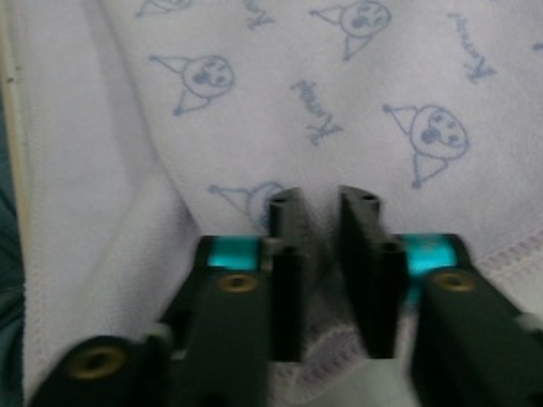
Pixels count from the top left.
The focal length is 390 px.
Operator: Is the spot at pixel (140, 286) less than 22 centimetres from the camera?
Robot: yes
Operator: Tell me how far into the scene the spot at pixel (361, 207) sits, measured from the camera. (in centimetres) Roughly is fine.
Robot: 9 centimetres
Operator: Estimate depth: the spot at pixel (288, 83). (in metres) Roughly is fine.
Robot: 0.15 metres
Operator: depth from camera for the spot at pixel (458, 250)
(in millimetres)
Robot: 78 millimetres
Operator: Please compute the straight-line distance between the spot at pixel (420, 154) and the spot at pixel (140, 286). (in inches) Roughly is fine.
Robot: 4 inches
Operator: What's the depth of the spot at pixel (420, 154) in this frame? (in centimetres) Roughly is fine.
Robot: 12 centimetres
